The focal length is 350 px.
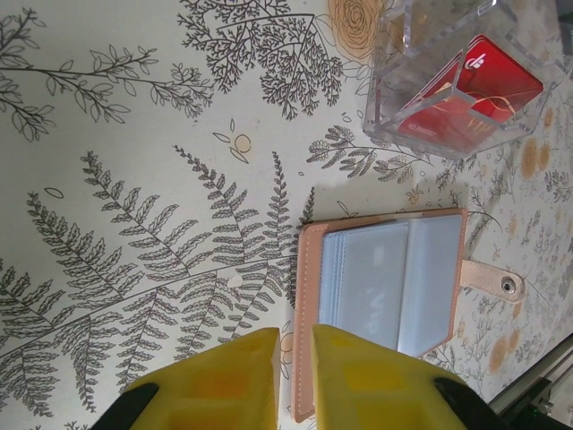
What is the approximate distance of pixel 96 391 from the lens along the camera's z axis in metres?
0.122

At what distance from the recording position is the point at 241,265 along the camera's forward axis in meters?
0.151

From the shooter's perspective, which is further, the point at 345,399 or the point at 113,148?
the point at 113,148

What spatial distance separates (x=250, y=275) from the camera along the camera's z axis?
15.5cm

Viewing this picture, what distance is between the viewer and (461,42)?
6.16 inches

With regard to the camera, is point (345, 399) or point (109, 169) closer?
point (345, 399)

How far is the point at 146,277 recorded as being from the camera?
127 millimetres

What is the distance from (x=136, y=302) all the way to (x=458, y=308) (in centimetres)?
25.9

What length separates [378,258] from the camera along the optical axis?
0.190 m

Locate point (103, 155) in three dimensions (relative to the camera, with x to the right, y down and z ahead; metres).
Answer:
(-0.060, -0.019, 0.112)

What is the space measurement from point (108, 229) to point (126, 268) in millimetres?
15

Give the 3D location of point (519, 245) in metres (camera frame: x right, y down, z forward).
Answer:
(0.235, 0.031, 0.353)

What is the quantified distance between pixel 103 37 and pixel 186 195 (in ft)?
0.187

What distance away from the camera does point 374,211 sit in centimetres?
20.1

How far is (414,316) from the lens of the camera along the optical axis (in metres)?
0.224

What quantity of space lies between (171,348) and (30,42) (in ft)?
0.365

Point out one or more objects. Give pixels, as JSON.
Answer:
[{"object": "clear wall", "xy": [466, 98]}]

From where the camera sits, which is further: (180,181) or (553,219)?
(553,219)
